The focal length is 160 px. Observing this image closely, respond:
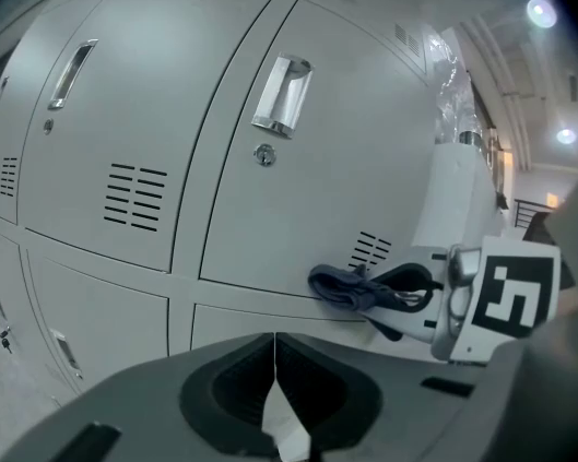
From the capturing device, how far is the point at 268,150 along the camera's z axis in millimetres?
155

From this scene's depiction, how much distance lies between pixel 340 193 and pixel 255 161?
0.10m

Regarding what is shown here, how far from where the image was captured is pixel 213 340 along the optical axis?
0.557ft

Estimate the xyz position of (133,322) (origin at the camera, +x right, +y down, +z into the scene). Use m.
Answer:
(-0.192, 0.111, 0.133)

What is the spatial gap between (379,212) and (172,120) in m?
0.26

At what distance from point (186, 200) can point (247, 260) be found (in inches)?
3.40

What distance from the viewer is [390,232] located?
0.728 ft

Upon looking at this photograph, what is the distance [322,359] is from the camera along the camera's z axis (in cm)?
6.2

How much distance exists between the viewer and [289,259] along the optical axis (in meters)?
0.18

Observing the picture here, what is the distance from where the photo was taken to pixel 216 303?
0.538ft

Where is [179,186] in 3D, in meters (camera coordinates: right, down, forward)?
(-0.102, -0.045, 0.135)

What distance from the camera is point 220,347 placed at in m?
0.07

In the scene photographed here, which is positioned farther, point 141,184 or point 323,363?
point 141,184

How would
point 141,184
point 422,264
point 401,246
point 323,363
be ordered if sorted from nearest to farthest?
point 323,363
point 141,184
point 422,264
point 401,246

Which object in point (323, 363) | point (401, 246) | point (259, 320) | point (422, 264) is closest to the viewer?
point (323, 363)

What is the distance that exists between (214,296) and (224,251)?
5.5 cm

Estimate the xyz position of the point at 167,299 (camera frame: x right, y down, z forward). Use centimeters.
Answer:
(-13.6, 7.6, 14.6)

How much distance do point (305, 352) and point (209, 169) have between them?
0.16 meters

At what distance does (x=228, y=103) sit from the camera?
135 millimetres

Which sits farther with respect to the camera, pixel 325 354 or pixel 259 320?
pixel 259 320

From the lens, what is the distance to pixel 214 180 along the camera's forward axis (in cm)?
14.5

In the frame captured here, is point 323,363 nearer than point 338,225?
Yes

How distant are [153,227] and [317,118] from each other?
0.20 metres
